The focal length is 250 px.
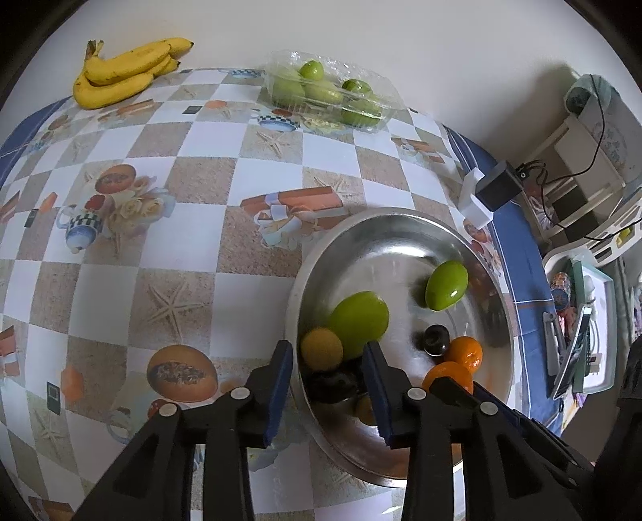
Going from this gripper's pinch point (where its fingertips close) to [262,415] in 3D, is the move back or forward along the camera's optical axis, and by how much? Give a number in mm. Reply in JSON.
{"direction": "back", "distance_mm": 61}

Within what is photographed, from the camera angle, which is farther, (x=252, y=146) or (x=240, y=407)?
(x=252, y=146)

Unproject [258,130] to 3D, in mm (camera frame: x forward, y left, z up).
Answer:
(231, 75, 170)

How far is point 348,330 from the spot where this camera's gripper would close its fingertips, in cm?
2.9

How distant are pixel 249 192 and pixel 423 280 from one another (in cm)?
18.2

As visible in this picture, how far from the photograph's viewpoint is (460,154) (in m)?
0.375

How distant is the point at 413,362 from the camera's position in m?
0.193

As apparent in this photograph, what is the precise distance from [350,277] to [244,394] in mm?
143

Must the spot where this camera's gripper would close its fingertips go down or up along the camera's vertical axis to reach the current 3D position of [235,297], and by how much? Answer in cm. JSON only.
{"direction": "up", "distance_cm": 2.4}

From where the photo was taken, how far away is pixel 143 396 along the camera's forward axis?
0.397ft

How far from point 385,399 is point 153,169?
0.262m

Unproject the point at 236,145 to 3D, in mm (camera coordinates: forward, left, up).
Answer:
(215, 92, 142)

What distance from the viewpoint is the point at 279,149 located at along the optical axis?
0.230 meters

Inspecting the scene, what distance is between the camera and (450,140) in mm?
383

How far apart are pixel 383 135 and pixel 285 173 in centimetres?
18.3

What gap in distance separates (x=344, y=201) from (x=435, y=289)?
11.9 centimetres

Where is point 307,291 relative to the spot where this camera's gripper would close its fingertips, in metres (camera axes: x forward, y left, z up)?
(0.028, 0.011, 0.028)

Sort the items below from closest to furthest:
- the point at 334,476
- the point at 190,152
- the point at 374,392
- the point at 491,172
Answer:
the point at 374,392
the point at 334,476
the point at 190,152
the point at 491,172

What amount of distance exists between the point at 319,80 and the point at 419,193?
22.9cm

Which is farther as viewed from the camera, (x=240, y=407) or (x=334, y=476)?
(x=334, y=476)

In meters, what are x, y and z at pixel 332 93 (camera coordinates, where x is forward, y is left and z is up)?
(0.235, -0.008, 0.229)

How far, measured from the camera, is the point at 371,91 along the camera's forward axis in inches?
11.87

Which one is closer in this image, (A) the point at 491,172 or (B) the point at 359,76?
(A) the point at 491,172

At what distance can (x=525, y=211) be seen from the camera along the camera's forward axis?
0.412 metres

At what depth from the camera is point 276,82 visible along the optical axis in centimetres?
22.5

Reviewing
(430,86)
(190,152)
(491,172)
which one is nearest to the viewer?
(190,152)

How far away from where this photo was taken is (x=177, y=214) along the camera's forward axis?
0.174 m
